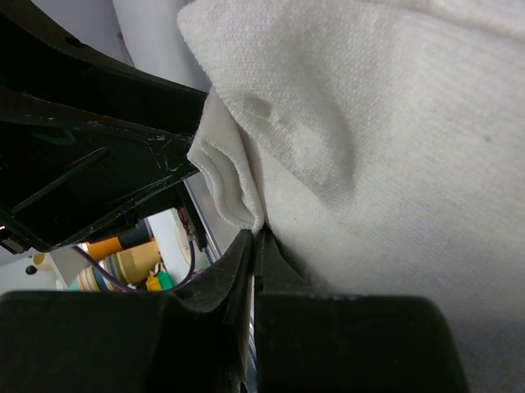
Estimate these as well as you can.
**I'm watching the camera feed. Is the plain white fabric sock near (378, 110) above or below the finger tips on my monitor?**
above

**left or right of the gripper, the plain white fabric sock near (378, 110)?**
right

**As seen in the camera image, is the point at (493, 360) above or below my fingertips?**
below

